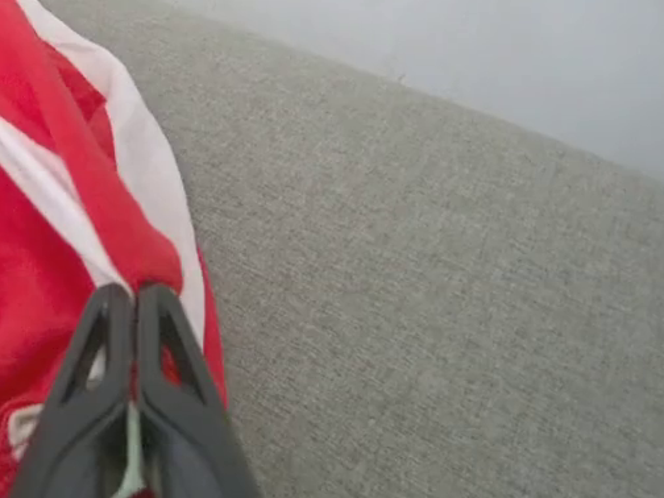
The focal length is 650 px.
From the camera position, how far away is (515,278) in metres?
0.242

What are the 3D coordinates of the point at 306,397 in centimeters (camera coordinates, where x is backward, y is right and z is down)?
(-18.9, -0.8, 4.1)

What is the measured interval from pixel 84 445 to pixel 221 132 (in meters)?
0.204

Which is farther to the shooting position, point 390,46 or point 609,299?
point 390,46

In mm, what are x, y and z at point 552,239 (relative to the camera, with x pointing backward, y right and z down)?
(-262, 75, -4)

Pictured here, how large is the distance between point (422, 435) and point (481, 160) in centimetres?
13.2

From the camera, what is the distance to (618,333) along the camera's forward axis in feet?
0.781

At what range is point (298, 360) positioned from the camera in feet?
0.644

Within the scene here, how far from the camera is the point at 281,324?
20.3 centimetres

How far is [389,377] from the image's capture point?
0.659 feet

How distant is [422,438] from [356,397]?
19 mm

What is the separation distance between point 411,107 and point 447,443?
0.158 metres

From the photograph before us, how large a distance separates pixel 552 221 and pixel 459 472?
11.6 centimetres

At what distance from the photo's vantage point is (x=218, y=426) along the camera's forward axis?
0.075 meters

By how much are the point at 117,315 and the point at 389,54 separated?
1.286 ft

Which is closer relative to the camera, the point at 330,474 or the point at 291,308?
the point at 330,474

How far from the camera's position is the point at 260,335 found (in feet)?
0.649

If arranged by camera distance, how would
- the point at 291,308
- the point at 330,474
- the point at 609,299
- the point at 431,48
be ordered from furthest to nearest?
1. the point at 431,48
2. the point at 609,299
3. the point at 291,308
4. the point at 330,474

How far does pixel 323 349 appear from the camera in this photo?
0.660 feet

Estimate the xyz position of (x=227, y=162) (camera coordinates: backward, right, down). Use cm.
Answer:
(-24.6, -3.9, -3.3)

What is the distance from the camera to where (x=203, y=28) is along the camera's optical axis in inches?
12.37

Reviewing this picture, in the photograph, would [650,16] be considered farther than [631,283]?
Yes

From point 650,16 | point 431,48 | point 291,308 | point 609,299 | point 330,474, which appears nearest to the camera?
point 330,474
